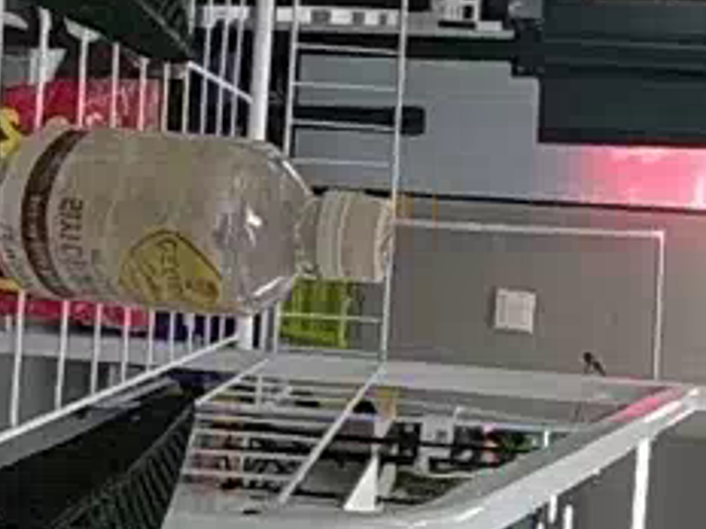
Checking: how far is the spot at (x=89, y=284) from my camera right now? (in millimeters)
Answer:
About 227 mm
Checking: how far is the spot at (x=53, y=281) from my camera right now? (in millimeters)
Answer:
About 229 mm
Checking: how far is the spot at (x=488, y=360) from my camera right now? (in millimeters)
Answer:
About 2053 mm
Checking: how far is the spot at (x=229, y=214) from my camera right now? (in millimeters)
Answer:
About 212 mm
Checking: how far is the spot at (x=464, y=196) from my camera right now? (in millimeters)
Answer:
About 2120 mm
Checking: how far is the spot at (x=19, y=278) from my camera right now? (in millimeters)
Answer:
About 233 mm
